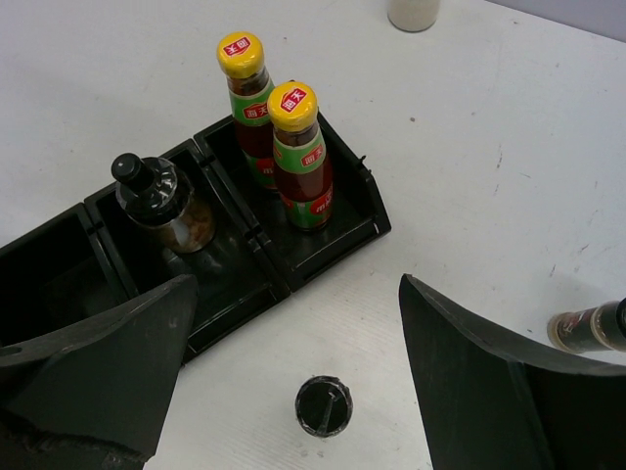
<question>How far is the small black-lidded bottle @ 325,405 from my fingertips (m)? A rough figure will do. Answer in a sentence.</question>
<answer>The gap between the jaw tips and the small black-lidded bottle @ 325,405 is about 0.16 metres.</answer>
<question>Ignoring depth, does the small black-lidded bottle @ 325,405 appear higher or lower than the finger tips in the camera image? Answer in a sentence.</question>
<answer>In the camera image, the small black-lidded bottle @ 325,405 appears lower than the finger tips.</answer>
